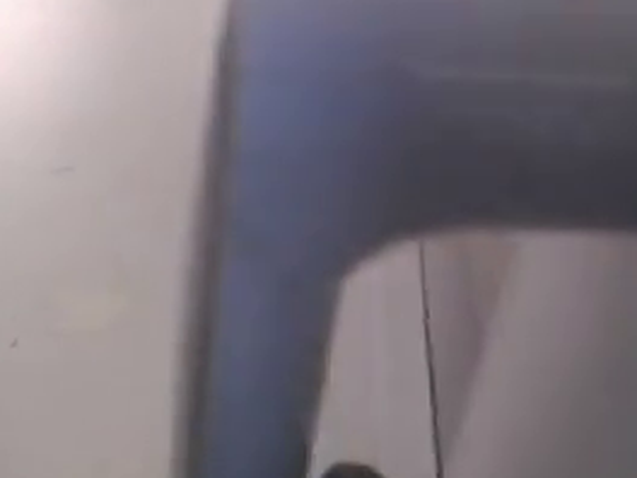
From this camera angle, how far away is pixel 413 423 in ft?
1.093

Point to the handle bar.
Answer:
(259, 426)

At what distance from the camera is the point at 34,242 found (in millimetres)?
385

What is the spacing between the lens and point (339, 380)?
13.56 inches

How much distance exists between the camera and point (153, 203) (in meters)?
0.400

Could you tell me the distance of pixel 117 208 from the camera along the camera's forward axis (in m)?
0.398

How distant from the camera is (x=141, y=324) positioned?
36.1 cm

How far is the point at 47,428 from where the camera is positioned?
32.8 cm

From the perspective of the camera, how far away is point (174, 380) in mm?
343
